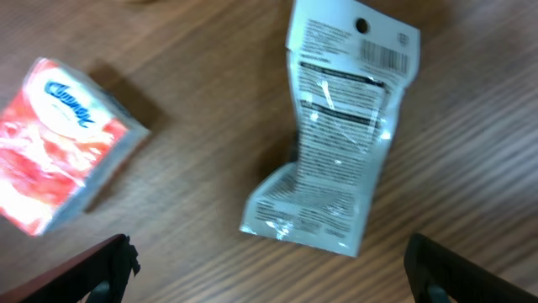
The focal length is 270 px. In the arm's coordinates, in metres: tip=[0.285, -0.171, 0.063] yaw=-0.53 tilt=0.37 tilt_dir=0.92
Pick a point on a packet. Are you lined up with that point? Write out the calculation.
Packet: at (71, 134)
Spot straight below the gripper: (263, 205)
Offset right in the picture: about -0.091 m
Offset up in the picture: about 0.038 m
Picture right, in the arm's axes = (cos(yaw), sin(yaw)) = (cos(-0.53), sin(-0.53)) = (0.863, -0.506)
Picture up, in the arm's axes = (-sin(yaw), cos(yaw)) = (0.506, 0.863)
Move = offset right * picture right + offset up * picture up = -0.091 * (0.863, -0.506) + 0.038 * (0.506, 0.863) = (-0.059, 0.079) m
Target = tip + move = (0.285, -0.171) + (-0.059, 0.079) = (0.226, -0.092) m
Length of the move = sqrt((-0.059)^2 + 0.079^2) = 0.099 m
Lined up (within 0.02 m)? 0.099 >= 0.02, so no
